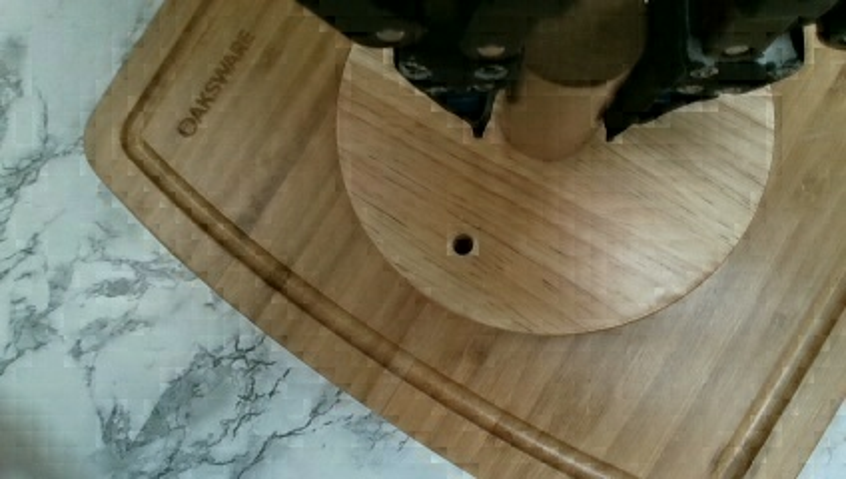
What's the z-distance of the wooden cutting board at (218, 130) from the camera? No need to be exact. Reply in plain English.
The wooden cutting board at (218, 130) sits 25 cm from the camera.

